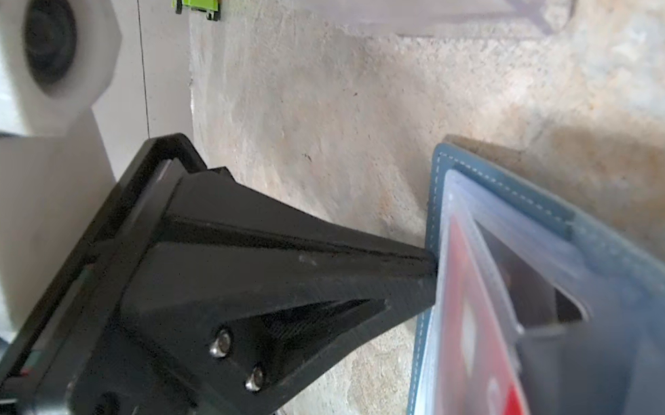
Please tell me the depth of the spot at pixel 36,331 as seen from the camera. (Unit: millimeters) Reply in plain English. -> 124mm from the camera.
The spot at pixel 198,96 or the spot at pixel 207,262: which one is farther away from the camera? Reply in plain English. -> The farther one is the spot at pixel 198,96.
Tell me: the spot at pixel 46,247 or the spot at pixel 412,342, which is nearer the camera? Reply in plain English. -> The nearer one is the spot at pixel 46,247.
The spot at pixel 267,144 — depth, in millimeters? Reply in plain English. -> Depth: 306mm.
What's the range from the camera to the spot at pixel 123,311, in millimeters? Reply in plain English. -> 121mm, roughly.
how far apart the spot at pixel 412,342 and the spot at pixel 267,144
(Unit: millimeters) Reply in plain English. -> It comes to 179mm.
